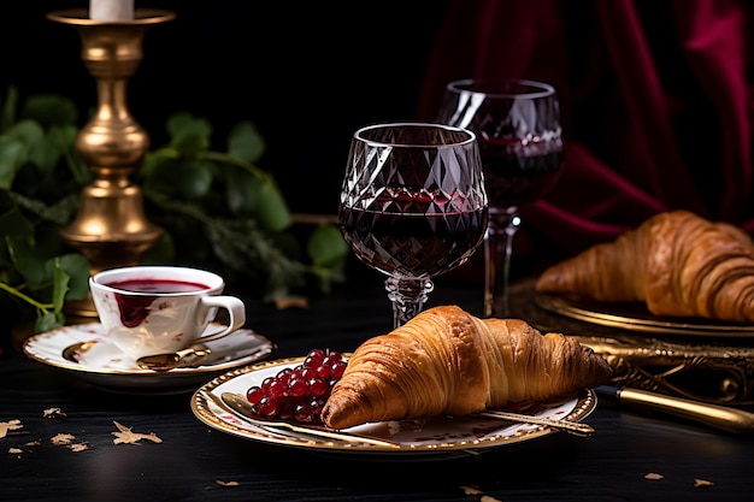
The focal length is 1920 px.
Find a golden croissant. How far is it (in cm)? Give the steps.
Pixel: (459, 368)
Edge pixels: (336, 383), (601, 356)
Size in pixels = √((601 − 336)² + (383 − 356)²) = 266 px
Real size ≈ 14.4 cm
Depth = focal length × real size ÷ size in pixels = 1920 × 14.4 ÷ 266 = 103.9 cm
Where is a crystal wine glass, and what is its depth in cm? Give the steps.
Pixel: (506, 161)
Edge pixels: (506, 316), (511, 80)
Size in pixels = √((511 − 506)² + (316 − 80)²) = 236 px
Real size ≈ 15.4 cm
Depth = focal length × real size ÷ size in pixels = 1920 × 15.4 ÷ 236 = 125.3 cm
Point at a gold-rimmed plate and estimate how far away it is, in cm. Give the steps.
Pixel: (396, 433)
Edge pixels: (194, 412), (581, 419)
Size in pixels = √((581 − 194)² + (419 − 412)²) = 387 px
Real size ≈ 20.7 cm
Depth = focal length × real size ÷ size in pixels = 1920 × 20.7 ÷ 387 = 102.7 cm
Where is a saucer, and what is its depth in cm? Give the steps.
Pixel: (124, 366)
Edge pixels: (25, 354), (269, 354)
Size in pixels = 269 − 25 = 244 px
Real size ≈ 14.5 cm
Depth = focal length × real size ÷ size in pixels = 1920 × 14.5 ÷ 244 = 114.1 cm
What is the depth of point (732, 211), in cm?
140.2
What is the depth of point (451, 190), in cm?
107.5
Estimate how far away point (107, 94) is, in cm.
128.8
